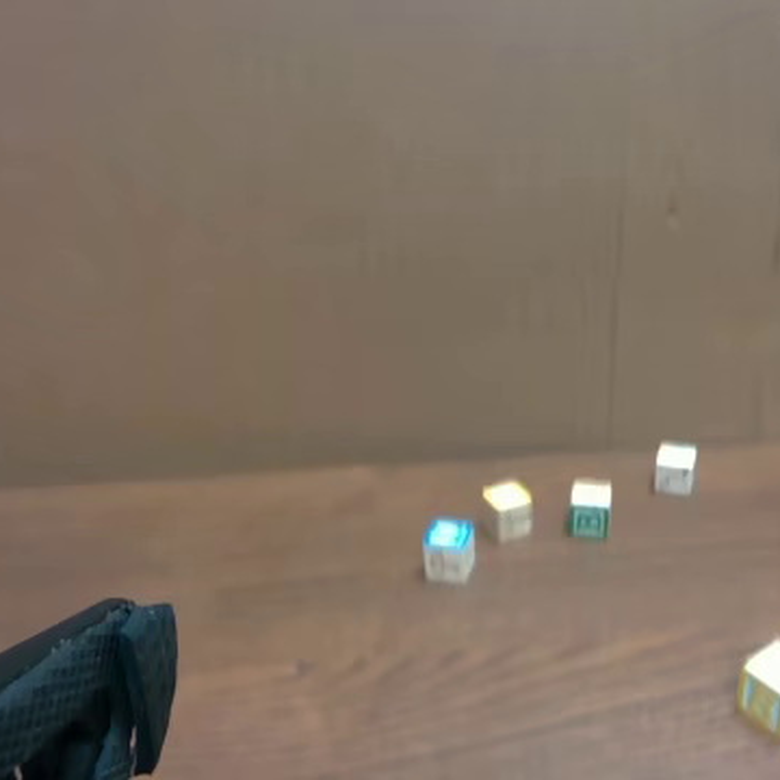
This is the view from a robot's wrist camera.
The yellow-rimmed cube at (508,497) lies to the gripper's right.
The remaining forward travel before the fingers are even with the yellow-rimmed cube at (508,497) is 379 millimetres.
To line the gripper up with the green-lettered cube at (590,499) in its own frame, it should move 73 millimetres right and 237 millimetres down.
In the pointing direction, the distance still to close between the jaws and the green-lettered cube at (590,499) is 375 millimetres.
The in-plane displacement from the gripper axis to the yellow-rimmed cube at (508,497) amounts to 10 millimetres right and 238 millimetres down.
